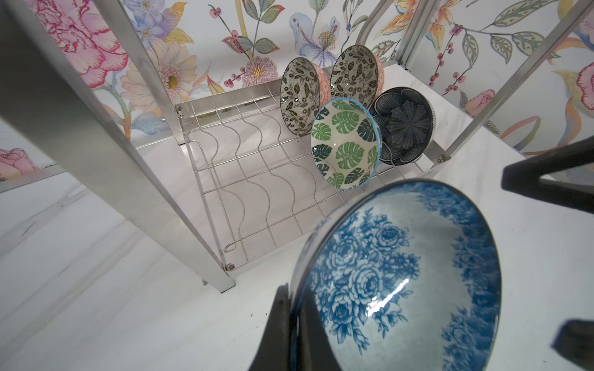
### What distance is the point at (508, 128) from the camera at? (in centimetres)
51.0 centimetres

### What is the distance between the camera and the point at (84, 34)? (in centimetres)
29.4 centimetres

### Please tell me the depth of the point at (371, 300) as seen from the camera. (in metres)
0.140 metres

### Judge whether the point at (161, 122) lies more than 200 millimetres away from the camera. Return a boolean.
True

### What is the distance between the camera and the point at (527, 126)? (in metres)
0.480 metres

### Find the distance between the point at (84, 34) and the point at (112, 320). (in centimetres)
36.1 centimetres

